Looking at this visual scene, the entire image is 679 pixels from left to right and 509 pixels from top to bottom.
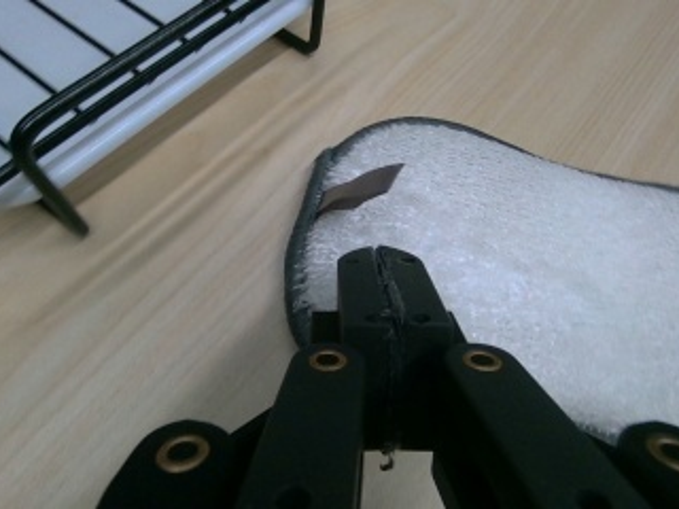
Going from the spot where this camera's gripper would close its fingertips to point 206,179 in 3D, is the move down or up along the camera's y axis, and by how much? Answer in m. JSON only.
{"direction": "up", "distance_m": 0.032}

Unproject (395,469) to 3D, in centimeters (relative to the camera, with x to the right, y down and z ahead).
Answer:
(1.2, 4.6, 9.9)

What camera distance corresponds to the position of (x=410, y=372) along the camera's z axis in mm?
78

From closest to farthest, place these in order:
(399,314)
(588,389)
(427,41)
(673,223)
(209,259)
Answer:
(399,314), (588,389), (209,259), (673,223), (427,41)

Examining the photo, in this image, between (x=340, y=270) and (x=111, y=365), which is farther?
(x=111, y=365)

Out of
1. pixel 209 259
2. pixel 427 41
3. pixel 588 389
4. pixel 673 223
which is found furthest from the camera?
pixel 427 41

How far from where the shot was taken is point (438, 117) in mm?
170

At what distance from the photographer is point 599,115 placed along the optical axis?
18.1cm

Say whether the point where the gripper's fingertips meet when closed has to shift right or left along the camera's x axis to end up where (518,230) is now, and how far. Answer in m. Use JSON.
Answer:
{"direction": "right", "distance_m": 0.046}

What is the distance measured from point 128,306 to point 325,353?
0.076 meters

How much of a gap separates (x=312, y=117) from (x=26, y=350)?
112 mm

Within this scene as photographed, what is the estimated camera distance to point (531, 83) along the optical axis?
185 mm

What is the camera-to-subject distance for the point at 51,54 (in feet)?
0.506

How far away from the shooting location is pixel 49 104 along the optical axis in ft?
0.318

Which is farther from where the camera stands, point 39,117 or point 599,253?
point 599,253

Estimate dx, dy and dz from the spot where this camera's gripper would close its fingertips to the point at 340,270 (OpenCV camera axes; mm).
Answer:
(-8, -4, -17)

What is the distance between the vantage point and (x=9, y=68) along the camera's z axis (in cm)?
14.8

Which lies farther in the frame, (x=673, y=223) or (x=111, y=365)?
(x=673, y=223)

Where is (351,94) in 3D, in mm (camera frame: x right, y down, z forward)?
(4, -59, 171)

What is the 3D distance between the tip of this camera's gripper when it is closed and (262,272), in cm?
3.7

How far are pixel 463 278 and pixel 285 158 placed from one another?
7.1 cm

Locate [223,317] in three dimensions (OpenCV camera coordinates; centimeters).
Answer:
(-3.2, 1.7, 12.6)

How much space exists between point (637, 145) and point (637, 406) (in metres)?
0.111

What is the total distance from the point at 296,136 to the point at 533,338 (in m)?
0.098

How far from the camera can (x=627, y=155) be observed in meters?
0.172

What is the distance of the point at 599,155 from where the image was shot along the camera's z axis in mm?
170

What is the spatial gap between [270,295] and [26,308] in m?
0.065
